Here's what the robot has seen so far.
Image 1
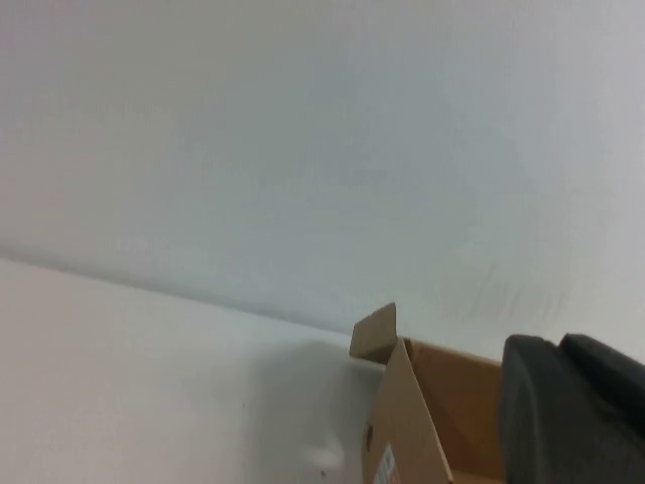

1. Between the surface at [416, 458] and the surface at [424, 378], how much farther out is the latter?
About 143 mm.
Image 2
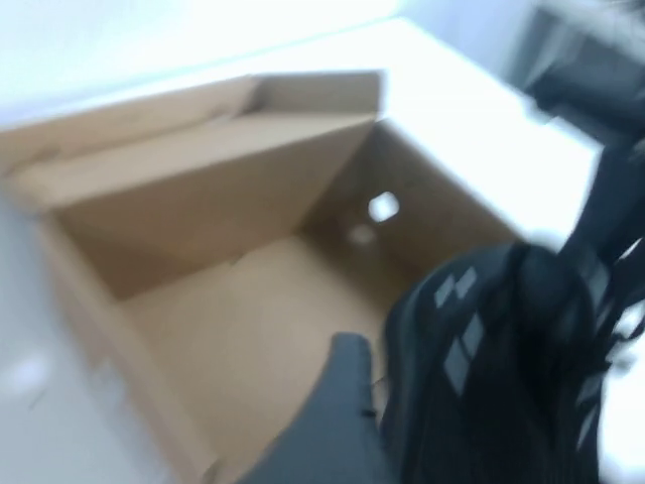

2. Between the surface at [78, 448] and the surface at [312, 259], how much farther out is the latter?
That's about 160 mm.
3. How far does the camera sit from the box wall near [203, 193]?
Estimated at 480 mm.
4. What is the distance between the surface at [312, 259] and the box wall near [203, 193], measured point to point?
Close to 145 mm.
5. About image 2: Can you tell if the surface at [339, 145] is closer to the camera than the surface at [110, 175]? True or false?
False.
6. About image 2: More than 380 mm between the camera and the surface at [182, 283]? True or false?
True.
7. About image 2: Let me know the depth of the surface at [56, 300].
The camera is 483 mm from the surface at [56, 300].
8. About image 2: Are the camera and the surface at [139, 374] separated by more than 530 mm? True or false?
False.
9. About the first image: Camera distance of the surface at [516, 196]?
Its depth is about 798 mm.
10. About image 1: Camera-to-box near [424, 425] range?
That's 460 mm.
